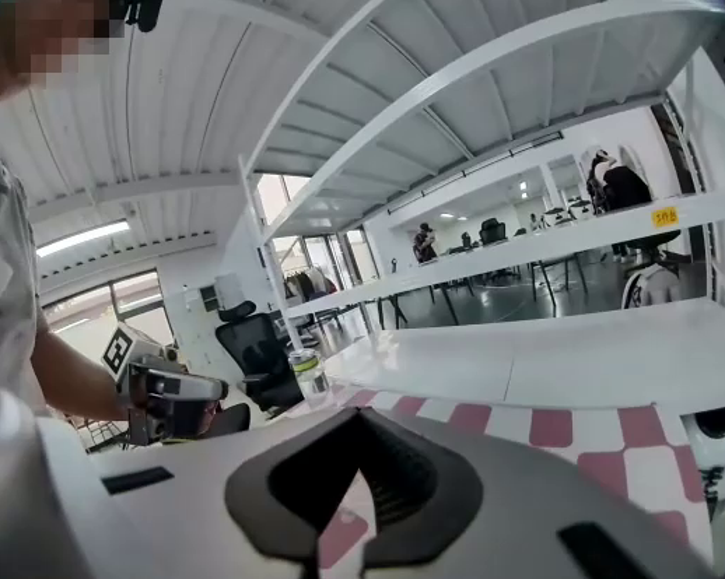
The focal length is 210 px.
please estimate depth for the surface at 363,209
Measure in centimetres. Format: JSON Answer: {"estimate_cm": 120.7}
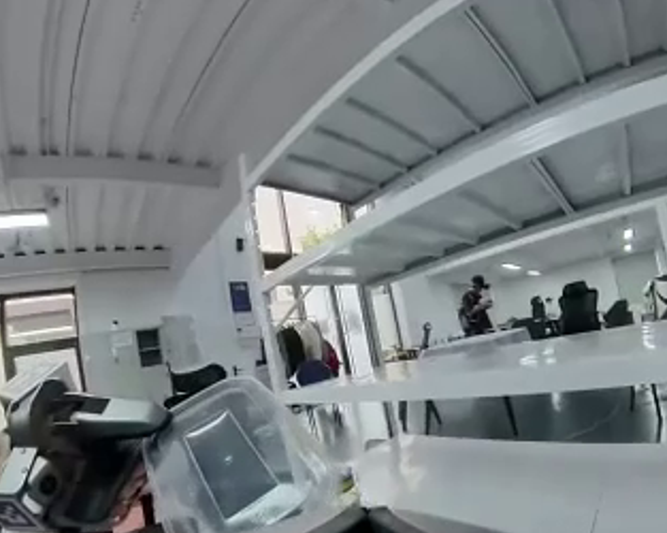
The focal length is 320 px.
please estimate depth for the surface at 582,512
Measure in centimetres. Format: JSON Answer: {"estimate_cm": 45.3}
